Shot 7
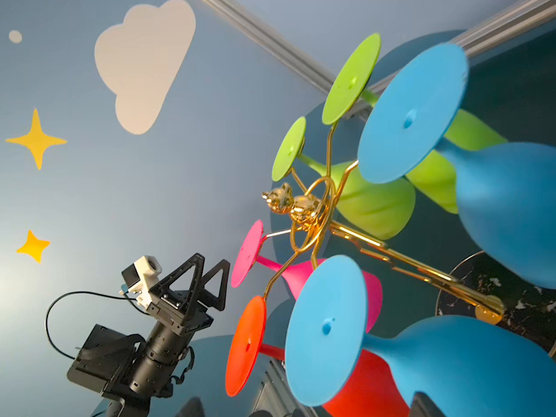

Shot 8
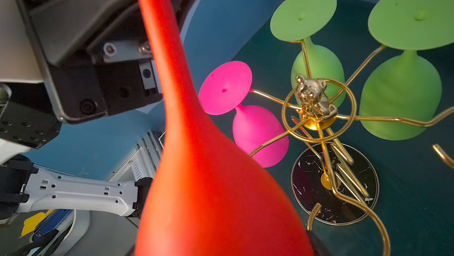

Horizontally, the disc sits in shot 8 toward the right.
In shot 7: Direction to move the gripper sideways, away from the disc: left.
